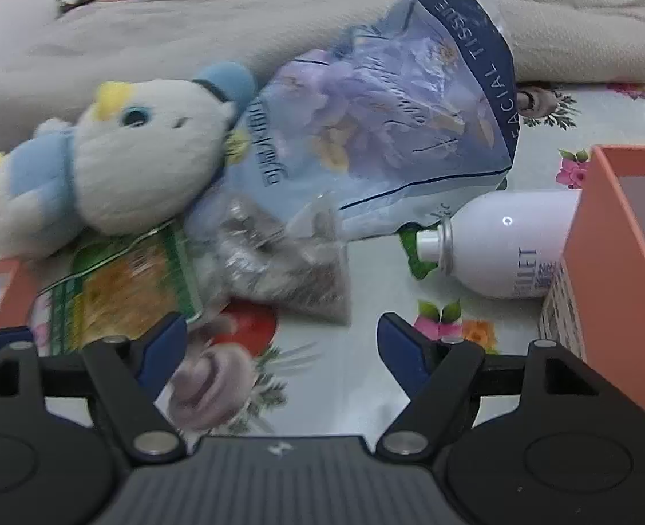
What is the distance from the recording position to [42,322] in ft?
0.874

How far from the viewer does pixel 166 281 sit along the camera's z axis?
25.4cm

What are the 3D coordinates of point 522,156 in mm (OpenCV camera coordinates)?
(158, -79, 299)

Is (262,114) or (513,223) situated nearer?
(513,223)

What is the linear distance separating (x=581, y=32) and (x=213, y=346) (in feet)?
1.416

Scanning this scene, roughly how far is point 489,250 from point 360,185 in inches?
4.17

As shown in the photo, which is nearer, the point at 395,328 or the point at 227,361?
the point at 395,328

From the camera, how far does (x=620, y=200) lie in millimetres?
115

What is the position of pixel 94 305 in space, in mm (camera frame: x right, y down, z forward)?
(-157, 33, 264)

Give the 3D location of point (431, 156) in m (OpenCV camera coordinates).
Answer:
(0.069, -0.065, 0.254)

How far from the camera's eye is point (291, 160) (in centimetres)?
28.1

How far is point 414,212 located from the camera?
0.273 metres

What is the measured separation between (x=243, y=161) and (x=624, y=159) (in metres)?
0.226

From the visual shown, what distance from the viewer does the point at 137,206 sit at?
10.37 inches

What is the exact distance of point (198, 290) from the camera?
0.244 meters

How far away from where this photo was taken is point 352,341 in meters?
0.232

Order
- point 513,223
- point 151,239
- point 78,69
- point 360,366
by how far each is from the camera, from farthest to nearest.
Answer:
point 78,69, point 151,239, point 360,366, point 513,223

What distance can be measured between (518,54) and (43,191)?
1.365ft

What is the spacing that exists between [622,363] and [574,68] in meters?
0.345

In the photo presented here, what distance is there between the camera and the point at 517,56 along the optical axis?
0.329m

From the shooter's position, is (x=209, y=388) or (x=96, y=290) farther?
(x=96, y=290)

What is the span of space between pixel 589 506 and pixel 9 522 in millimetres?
74

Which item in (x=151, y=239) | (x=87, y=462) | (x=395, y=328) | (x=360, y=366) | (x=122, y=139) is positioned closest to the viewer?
(x=87, y=462)
